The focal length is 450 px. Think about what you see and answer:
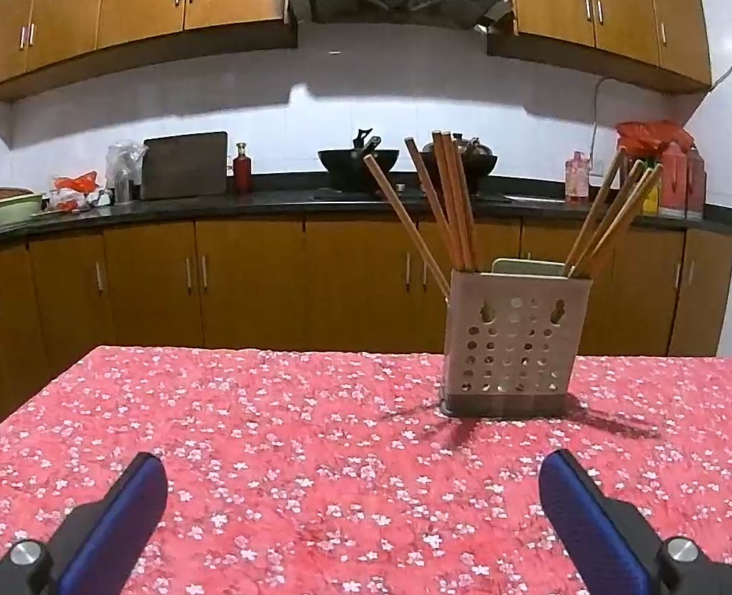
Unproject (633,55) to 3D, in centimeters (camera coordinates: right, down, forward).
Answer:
(118.9, -110.2, 155.1)

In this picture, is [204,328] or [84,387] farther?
[204,328]

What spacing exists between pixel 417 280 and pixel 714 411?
47.04 inches

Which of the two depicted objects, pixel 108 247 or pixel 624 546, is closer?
pixel 624 546

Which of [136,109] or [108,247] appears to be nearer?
[108,247]

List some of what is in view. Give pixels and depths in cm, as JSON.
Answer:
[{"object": "red floral cloth", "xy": [328, 559], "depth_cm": 24.6}, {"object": "beige perforated utensil holder", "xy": [517, 353], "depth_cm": 40.5}, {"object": "dark kitchen counter", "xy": [283, 202], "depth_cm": 149.3}]

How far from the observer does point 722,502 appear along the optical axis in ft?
0.854

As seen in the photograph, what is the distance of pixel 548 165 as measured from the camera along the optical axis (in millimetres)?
2025

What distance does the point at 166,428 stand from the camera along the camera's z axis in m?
0.380

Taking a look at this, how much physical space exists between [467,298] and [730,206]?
2.087m

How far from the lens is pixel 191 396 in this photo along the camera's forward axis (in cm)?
44.5

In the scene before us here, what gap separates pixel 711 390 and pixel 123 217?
5.603 feet

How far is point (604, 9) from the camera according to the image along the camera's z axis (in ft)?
4.898

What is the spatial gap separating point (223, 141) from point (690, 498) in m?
2.063

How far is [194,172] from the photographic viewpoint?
6.255 ft

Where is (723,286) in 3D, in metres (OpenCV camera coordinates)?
(1.661, -0.091, 1.622)

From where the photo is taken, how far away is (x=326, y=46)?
185.6 centimetres

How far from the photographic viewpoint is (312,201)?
4.885 feet
